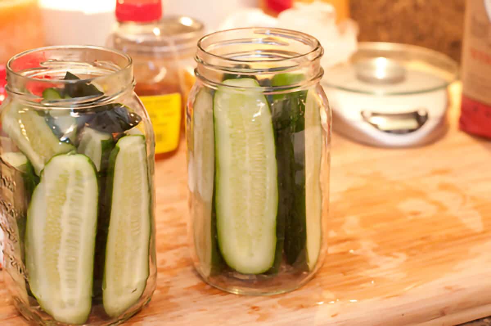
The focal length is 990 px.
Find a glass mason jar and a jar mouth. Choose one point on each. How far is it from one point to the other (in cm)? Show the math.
Glass mason jar: at (257, 159), depth ≈ 65.0 cm
Jar mouth: at (257, 54), depth ≈ 70.6 cm
Gap in the image plane ≈ 7.5 cm
Depth gap = 70.6 - 65.0 = 5.6 cm
Total distance = √(gap in the image plane² + depth gap²) = √(7.5² + 5.6²) = 9.4 cm
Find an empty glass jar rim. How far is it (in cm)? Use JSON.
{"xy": [46, 61], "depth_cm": 65.4}
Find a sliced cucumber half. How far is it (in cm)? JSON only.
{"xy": [245, 176], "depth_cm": 65.4}
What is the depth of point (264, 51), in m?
0.706
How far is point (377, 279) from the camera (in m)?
0.710
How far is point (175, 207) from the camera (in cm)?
82.1
